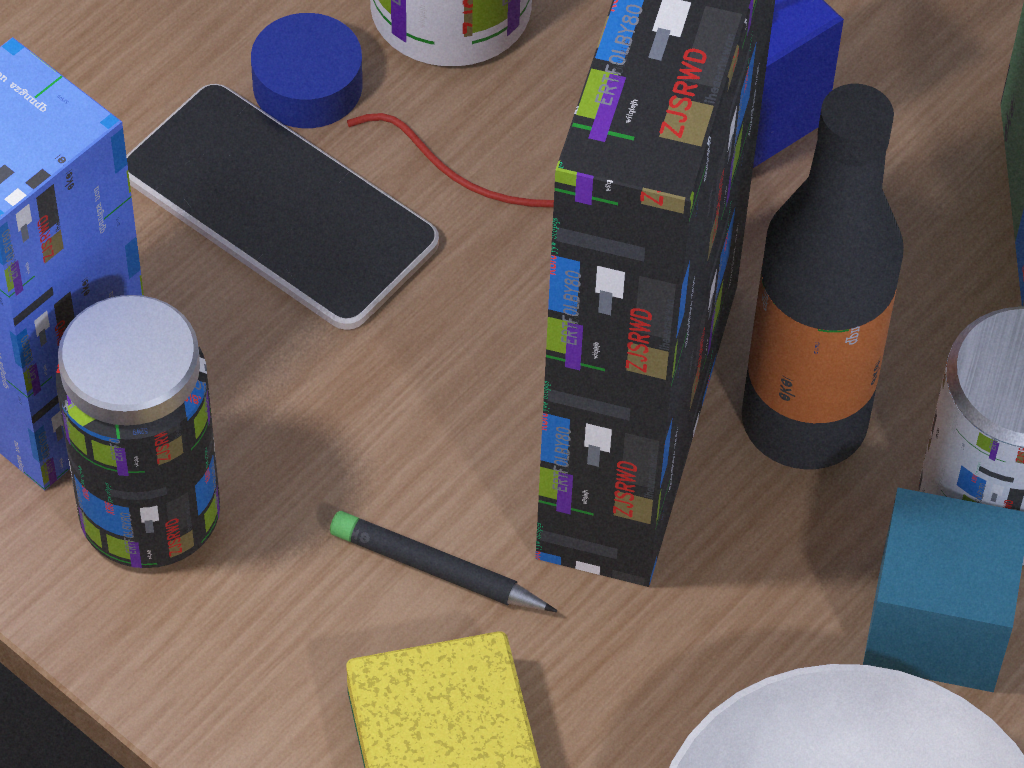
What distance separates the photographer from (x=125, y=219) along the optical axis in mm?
1451

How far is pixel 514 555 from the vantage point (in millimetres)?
1531

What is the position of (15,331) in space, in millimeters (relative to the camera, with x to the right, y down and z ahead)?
(-212, -22, 1435)

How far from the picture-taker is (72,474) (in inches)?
58.54

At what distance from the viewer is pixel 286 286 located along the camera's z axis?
5.255 ft

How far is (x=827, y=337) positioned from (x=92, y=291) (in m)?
0.322

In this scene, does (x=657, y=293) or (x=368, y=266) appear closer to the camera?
(x=657, y=293)

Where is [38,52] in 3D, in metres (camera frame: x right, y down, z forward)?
(-0.238, -0.167, 1.686)

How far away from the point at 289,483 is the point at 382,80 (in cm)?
24.0

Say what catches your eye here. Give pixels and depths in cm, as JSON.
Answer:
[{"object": "phone", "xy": [281, 206], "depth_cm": 162.6}, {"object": "block", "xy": [946, 589], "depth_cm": 145.7}]

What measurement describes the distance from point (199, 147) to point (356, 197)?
8.3 centimetres

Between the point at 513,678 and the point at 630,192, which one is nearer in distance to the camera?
the point at 630,192

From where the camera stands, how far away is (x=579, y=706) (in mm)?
1489

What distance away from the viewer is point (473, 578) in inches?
59.48

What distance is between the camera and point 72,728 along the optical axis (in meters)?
2.434

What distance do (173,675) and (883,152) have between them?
0.393 meters

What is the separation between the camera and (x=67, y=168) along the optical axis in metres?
1.387

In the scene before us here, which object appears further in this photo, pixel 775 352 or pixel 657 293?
pixel 775 352
